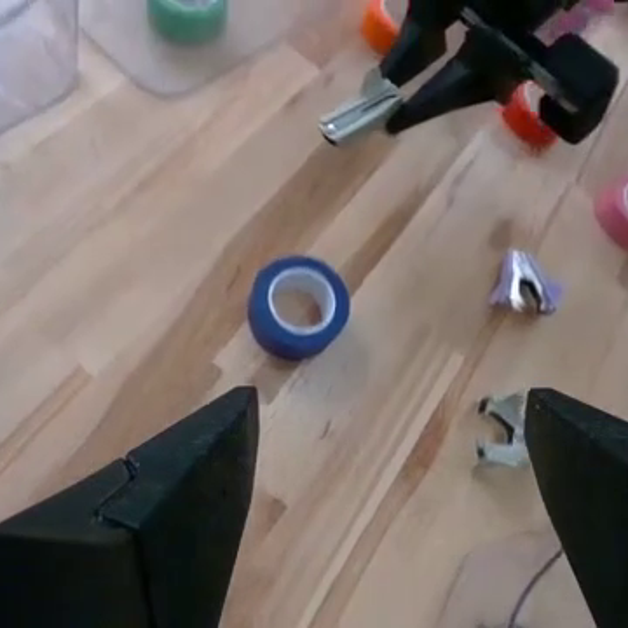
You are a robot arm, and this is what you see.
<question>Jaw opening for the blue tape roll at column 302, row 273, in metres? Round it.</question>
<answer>around 0.06 m</answer>
